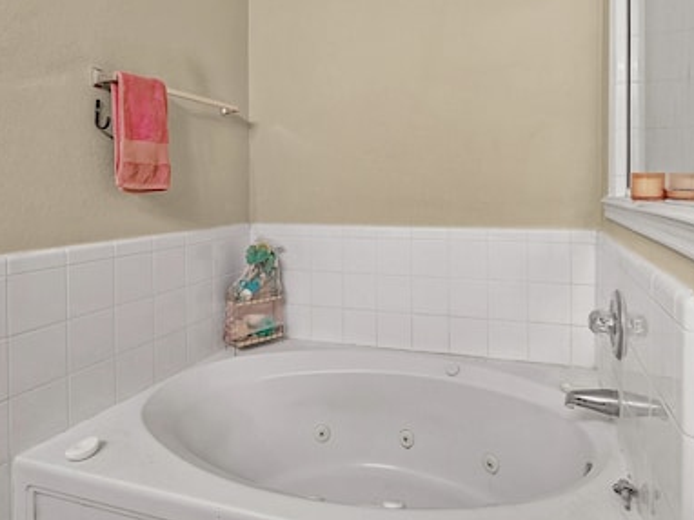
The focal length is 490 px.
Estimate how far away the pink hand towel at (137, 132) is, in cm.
141.9
